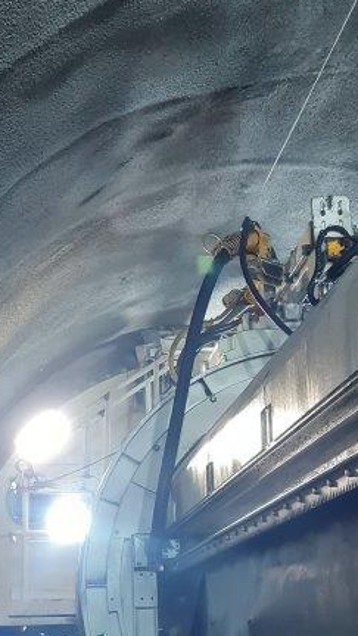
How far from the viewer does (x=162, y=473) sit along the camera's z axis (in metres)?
4.90

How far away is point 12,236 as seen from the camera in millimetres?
3935

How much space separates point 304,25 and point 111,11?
1.00m

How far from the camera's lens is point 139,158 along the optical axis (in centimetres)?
438

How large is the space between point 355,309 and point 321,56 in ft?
6.15

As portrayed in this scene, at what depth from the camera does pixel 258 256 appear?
14.5 ft

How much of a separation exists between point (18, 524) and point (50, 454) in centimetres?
142

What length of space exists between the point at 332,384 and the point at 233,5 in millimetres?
1541

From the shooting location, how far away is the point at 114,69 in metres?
3.42

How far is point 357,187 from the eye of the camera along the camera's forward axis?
522 cm

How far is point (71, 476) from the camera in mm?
6042

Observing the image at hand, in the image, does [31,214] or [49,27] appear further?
[31,214]

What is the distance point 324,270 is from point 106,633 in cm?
238

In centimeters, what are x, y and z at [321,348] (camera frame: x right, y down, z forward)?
(42, 9, 280)

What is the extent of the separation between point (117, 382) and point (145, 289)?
2.37ft

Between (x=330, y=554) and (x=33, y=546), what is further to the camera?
(x=33, y=546)

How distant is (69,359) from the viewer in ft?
23.1

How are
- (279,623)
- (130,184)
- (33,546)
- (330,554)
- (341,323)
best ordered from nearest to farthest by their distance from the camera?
(341,323), (330,554), (279,623), (130,184), (33,546)

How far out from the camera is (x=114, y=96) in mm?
3602

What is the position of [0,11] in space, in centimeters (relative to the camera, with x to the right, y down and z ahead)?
(-49, -84, 263)

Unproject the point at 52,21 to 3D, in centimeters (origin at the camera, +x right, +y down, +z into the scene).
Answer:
(-38, -88, 286)

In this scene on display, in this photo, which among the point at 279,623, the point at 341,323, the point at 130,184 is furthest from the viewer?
the point at 130,184
